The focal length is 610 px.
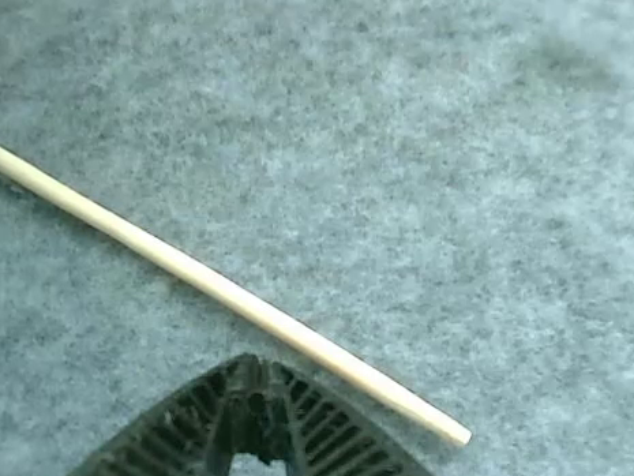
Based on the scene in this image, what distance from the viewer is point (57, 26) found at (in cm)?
17.7

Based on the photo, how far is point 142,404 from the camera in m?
0.147

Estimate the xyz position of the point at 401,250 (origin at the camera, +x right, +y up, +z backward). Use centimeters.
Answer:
(2.1, -0.3, -15.6)

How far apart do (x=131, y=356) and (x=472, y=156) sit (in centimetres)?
10.1

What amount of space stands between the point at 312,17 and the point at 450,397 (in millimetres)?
109

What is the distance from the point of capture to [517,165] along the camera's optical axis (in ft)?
0.531

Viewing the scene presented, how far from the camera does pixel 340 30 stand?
0.174m

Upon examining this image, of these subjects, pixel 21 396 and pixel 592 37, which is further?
pixel 592 37

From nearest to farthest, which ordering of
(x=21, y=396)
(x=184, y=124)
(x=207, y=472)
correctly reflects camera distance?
(x=207, y=472), (x=21, y=396), (x=184, y=124)

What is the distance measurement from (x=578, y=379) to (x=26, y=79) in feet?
0.541

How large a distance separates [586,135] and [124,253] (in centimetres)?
12.4

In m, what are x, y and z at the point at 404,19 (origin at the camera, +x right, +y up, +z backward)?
(0.024, 0.061, -0.175)

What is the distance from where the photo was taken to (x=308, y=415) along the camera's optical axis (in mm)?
104

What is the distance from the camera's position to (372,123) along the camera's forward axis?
0.166 metres

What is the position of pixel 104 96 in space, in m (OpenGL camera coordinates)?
(-0.059, 0.039, -0.170)

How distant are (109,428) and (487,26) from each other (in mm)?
145

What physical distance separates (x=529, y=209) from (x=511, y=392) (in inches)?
1.81

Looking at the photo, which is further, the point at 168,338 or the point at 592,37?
the point at 592,37

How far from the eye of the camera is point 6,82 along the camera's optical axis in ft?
0.566

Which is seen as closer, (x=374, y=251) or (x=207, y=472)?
(x=207, y=472)

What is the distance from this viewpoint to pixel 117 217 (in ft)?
0.512

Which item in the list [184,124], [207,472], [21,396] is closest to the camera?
[207,472]

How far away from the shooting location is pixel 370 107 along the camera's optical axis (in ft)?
0.550
